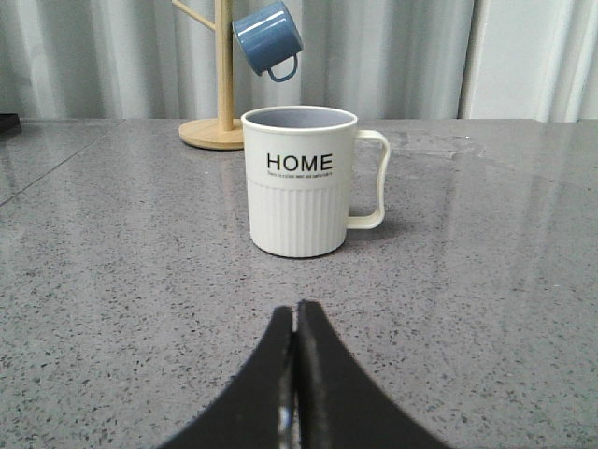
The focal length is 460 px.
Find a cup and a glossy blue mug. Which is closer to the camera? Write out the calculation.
Cup: at (300, 182), depth ≈ 30.8 cm
Glossy blue mug: at (269, 38), depth ≈ 55.3 cm
Compare the depths: 30.8 < 55.3
Answer: cup
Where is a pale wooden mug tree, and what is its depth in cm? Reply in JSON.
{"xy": [221, 84], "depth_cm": 60.5}
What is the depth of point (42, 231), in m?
0.371
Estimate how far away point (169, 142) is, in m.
0.619
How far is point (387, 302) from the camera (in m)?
0.287
